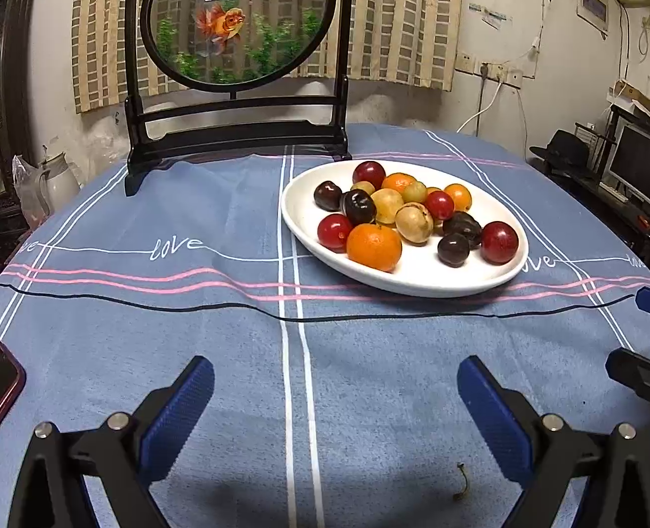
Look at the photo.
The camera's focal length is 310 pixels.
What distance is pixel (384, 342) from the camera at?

0.204 metres

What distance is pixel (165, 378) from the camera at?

0.170 metres

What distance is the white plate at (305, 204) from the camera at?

0.320 metres

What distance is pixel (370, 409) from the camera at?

0.164 metres

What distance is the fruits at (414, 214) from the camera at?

0.271 metres

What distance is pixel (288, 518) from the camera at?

0.109 metres

